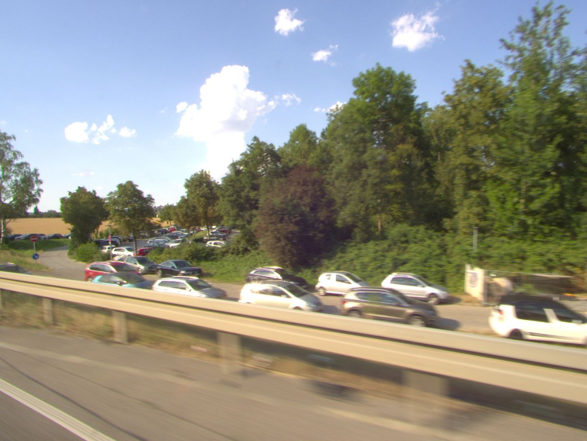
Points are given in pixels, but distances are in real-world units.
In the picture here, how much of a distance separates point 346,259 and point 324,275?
4429 millimetres

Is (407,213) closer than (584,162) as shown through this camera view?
No

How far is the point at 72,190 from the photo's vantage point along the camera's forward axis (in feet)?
199

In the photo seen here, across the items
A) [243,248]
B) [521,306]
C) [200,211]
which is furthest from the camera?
[200,211]

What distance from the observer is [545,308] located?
43.8 feet

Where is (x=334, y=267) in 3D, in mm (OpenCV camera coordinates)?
(3063, 3361, 26590)

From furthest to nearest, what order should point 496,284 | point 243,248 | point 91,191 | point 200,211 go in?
point 91,191, point 200,211, point 243,248, point 496,284

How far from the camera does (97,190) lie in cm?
7151

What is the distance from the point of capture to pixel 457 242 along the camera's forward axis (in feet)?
89.1

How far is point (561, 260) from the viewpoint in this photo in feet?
81.2

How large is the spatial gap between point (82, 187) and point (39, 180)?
19.0 m

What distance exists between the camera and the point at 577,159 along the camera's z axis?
2979 centimetres

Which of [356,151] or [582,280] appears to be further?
[356,151]

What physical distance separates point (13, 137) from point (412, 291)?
55.3 m

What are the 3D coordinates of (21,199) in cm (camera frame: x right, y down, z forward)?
(-3621, -267, 5036)

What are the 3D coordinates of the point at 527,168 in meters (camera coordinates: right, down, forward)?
(17.29, -3.70, 26.18)

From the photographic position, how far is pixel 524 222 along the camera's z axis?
27722 millimetres

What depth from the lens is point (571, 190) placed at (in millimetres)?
29457

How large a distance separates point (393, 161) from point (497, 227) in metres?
13.1

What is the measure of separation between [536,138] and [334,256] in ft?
54.7

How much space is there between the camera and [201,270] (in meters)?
30.1

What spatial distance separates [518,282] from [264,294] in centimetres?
1752
